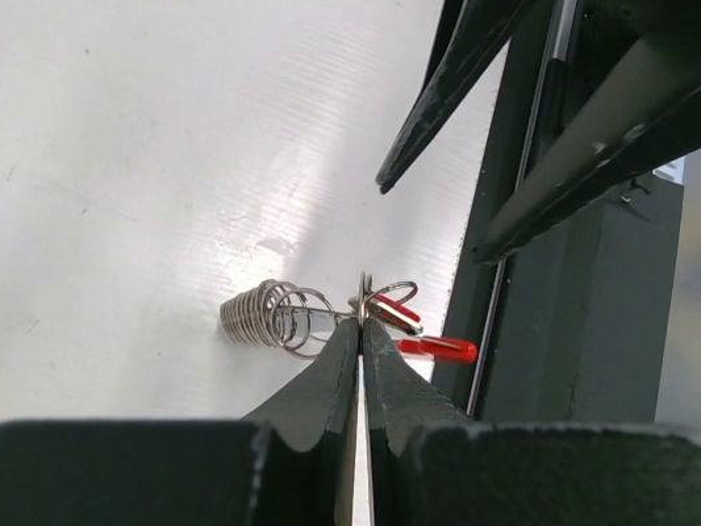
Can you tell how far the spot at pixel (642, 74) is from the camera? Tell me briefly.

The spot at pixel (642, 74) has a depth from the camera of 11.3 centimeters.

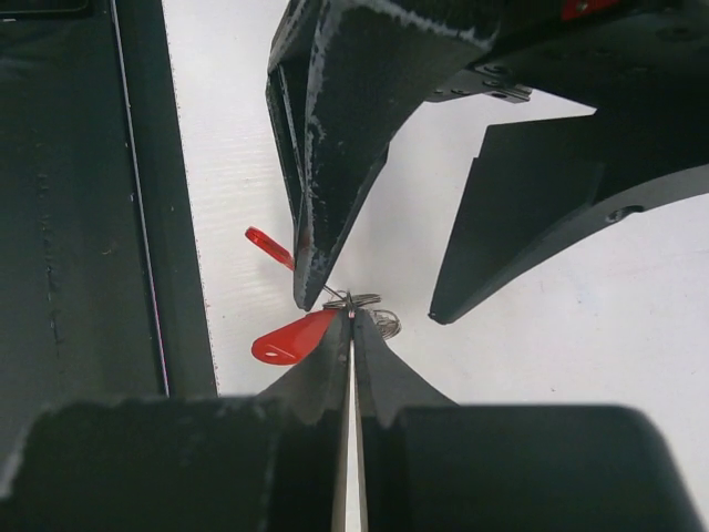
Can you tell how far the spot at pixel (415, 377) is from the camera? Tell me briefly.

The spot at pixel (415, 377) has a depth from the camera of 9.0 centimeters.

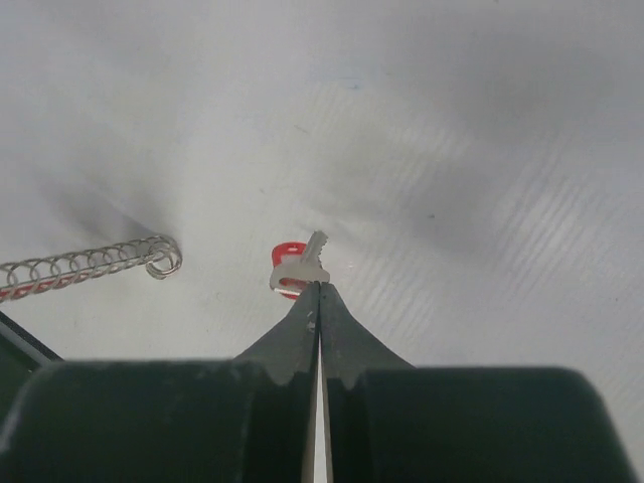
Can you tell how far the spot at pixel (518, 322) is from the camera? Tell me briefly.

The spot at pixel (518, 322) has a depth from the camera of 20.2 centimeters.

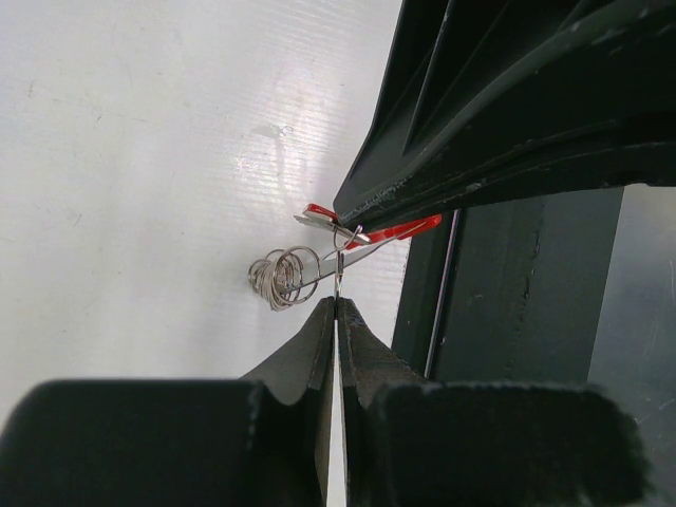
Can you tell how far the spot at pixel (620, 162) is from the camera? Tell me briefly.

The spot at pixel (620, 162) has a depth from the camera of 7.8 centimeters.

